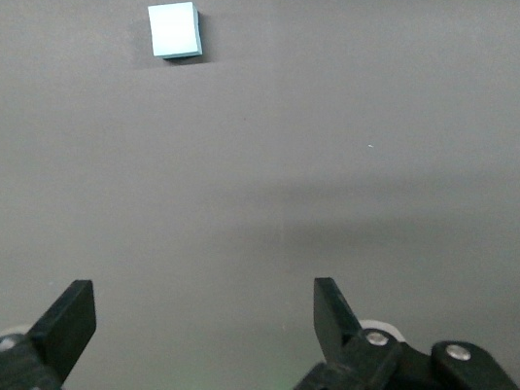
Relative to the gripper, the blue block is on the left.
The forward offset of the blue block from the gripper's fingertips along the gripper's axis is 0.358m.
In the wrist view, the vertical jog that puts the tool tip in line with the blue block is 0.201m up.
